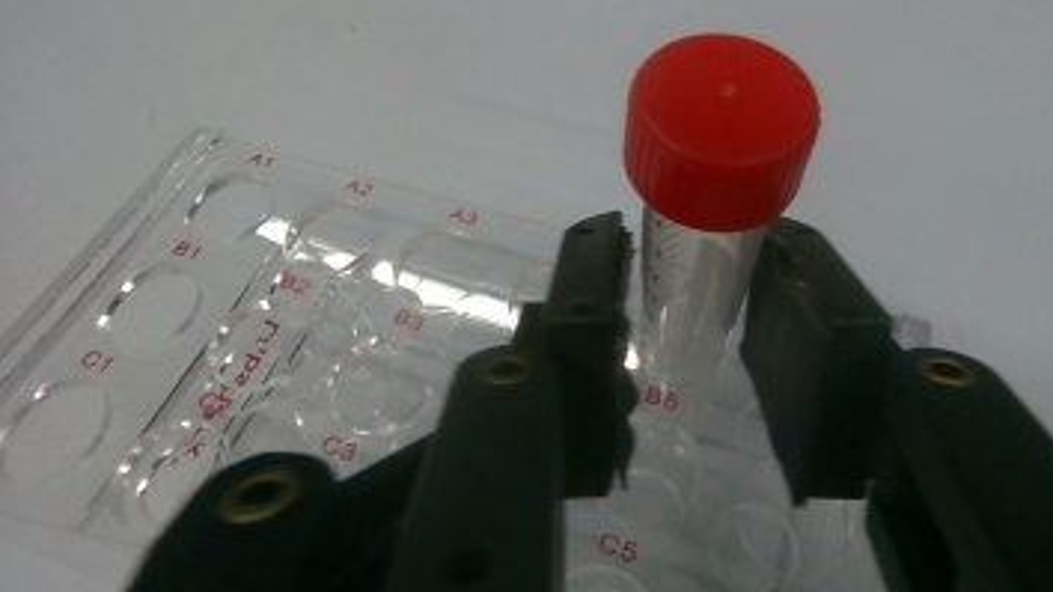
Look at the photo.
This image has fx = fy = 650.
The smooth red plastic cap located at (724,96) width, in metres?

Around 0.016 metres, I'd say.

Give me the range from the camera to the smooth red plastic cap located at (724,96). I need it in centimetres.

Around 5.6 centimetres.

